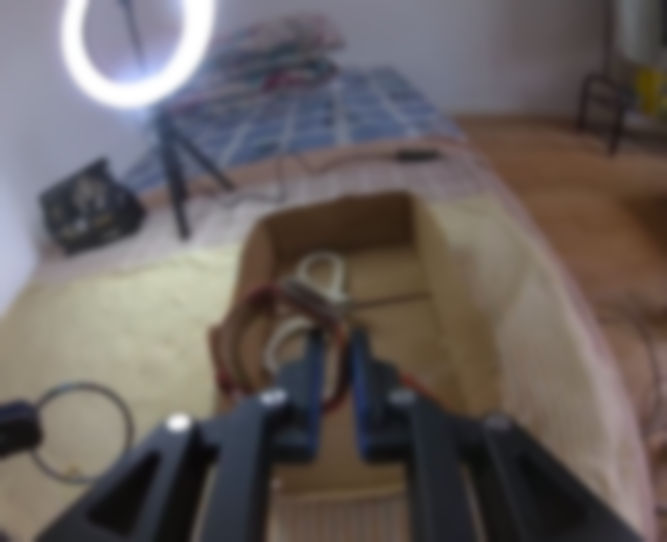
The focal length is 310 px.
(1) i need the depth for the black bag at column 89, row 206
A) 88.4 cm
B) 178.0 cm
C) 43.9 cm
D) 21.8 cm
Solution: C
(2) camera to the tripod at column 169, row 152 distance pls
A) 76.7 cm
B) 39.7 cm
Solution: B
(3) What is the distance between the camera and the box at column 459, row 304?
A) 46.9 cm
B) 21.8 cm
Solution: B
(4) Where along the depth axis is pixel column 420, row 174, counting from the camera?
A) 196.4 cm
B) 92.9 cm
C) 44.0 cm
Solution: C
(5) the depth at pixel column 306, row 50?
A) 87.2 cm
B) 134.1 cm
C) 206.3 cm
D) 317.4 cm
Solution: A
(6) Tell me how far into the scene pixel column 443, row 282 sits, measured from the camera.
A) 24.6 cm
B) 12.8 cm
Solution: A
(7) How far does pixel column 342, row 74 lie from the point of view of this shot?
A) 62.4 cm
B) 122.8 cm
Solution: B
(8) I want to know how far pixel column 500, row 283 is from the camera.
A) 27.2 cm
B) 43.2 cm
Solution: A
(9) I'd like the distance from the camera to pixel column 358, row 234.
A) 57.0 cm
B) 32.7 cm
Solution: B
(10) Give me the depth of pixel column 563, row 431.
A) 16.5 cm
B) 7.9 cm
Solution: A
